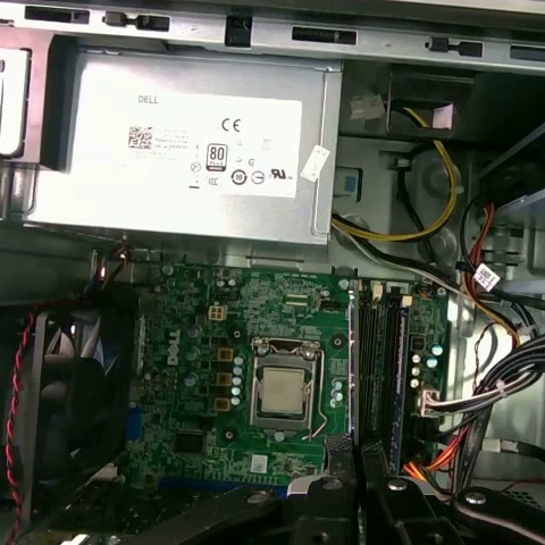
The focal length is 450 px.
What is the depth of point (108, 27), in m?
0.187
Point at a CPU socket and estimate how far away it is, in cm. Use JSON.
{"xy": [286, 366], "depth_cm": 32.9}
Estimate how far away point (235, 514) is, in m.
0.096
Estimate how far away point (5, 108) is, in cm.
18.2
